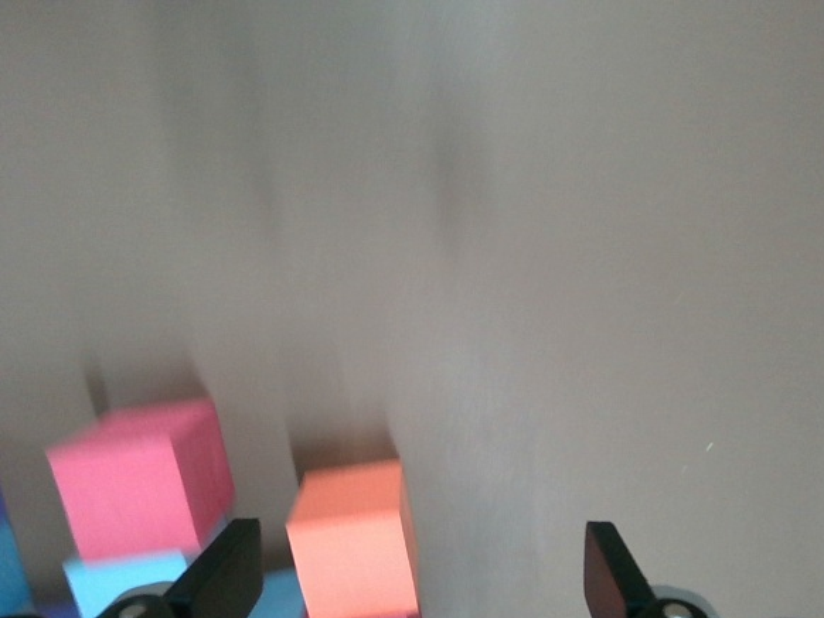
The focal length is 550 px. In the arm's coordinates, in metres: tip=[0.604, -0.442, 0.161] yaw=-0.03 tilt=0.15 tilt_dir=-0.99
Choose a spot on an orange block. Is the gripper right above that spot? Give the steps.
Orange block: at (353, 545)
Where the gripper would land: (415, 391)
Offset right in the image: about -0.034 m
Offset up in the image: about -0.059 m
Image right, in the arm's axes = (cos(yaw), sin(yaw)) = (cos(-0.03), sin(-0.03)) = (1.000, -0.030)
Image up, in the arm's axes = (-sin(yaw), cos(yaw)) = (0.030, 1.000)
Move = offset right * image right + offset up * image up = -0.034 * (1.000, -0.030) + (-0.059) * (0.030, 1.000) = (-0.036, -0.058) m
New position = tip + move = (0.604, -0.442) + (-0.036, -0.058) = (0.568, -0.500) m
Distance to move = sqrt((-0.036)^2 + (-0.058)^2) = 0.068 m
Lined up (within 0.02 m)? 0.068 >= 0.02, so no
